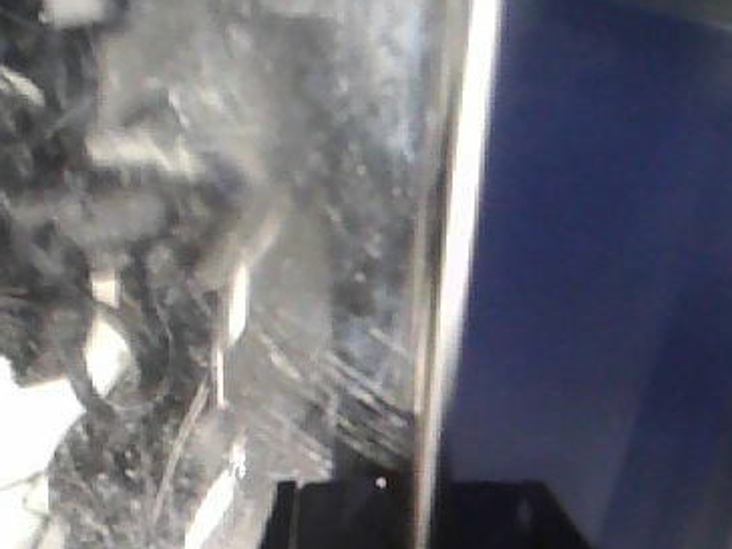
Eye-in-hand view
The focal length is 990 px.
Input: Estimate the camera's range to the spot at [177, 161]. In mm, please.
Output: The spot at [177, 161] sits about 151 mm away.
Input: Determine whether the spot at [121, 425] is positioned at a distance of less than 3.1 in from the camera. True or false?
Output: false
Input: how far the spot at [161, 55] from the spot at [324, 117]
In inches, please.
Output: I'd say 1.2 in.
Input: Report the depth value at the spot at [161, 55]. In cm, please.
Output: The camera is 14.9 cm from the spot at [161, 55].
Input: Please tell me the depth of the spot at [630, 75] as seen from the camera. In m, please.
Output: Roughly 0.230 m from the viewpoint.
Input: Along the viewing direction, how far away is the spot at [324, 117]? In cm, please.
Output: Approximately 13.3 cm.
